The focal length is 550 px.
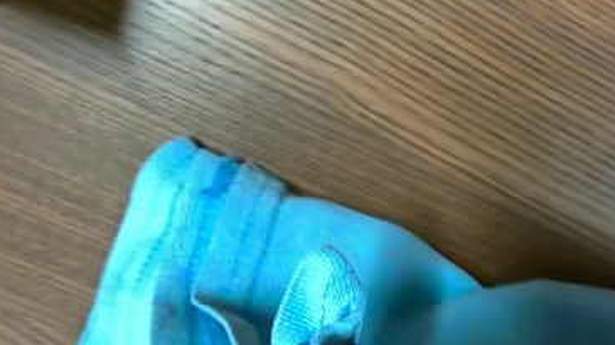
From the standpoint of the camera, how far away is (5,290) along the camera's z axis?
20.0cm

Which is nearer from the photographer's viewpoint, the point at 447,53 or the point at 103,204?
the point at 447,53

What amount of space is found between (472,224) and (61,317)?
0.488 feet

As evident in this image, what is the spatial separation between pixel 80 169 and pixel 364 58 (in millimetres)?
101

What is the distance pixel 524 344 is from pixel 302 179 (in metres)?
0.087

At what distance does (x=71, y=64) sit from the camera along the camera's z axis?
177 mm

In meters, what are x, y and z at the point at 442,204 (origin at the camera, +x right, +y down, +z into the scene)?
(0.044, 0.010, 0.176)

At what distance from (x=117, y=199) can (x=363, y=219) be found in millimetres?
83

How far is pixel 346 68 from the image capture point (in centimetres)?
16.9

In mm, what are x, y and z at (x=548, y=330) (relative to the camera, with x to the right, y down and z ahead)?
(77, 50, 169)

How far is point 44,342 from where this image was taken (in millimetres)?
203

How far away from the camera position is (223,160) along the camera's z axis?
0.177m

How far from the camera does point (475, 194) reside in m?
0.174

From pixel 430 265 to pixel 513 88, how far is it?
62mm

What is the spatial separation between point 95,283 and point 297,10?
11.7cm

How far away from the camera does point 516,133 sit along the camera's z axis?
0.168 meters

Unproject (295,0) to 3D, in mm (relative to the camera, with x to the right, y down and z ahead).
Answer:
(-3, -52, 166)

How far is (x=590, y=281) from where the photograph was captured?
0.177 m

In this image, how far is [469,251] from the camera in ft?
0.587
